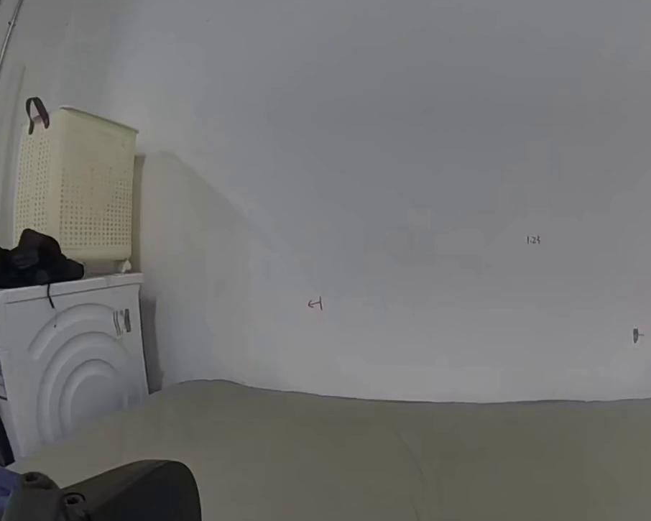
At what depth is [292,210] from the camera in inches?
49.78

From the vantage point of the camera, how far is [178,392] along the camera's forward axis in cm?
116.7

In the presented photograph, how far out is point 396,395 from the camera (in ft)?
3.82

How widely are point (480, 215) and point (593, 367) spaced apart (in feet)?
1.88

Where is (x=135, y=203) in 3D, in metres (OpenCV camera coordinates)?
(-0.734, -0.215, 1.473)

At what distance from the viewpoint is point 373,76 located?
1181 millimetres

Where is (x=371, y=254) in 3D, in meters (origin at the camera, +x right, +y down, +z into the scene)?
(0.132, -0.019, 1.188)

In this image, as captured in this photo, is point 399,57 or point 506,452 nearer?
point 506,452

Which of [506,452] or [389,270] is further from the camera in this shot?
[389,270]

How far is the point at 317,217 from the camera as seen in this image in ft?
4.07

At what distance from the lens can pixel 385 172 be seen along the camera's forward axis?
3.847 ft

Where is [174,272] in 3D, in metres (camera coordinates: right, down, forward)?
(-0.539, 0.038, 1.413)

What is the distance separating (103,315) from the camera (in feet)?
3.73

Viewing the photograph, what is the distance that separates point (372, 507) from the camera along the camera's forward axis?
0.57m

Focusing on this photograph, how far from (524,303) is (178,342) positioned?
1169 mm

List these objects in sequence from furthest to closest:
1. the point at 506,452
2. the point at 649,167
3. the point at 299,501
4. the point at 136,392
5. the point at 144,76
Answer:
the point at 144,76
the point at 136,392
the point at 649,167
the point at 506,452
the point at 299,501

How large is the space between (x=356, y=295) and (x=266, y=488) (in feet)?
2.17

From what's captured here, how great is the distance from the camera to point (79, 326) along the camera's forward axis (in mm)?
1034

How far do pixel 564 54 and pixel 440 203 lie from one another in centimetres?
62.5

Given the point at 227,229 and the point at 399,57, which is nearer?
the point at 399,57

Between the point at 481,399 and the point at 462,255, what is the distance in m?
0.43

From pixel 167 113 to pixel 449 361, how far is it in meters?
1.31

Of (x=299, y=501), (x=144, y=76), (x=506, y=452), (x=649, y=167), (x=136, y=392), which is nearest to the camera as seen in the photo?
(x=299, y=501)
